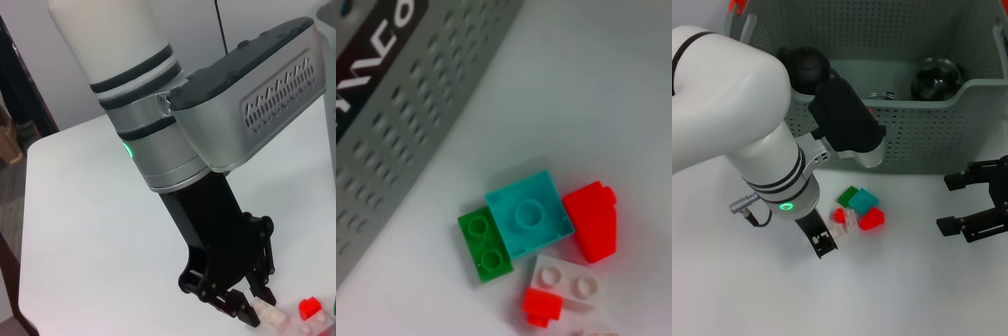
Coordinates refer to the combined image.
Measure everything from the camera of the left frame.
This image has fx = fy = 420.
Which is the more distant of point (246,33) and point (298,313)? point (246,33)
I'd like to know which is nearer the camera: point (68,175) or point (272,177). point (272,177)
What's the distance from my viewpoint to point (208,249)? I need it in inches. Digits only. 11.3
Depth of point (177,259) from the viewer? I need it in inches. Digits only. 17.6
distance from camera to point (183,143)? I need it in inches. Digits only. 10.1
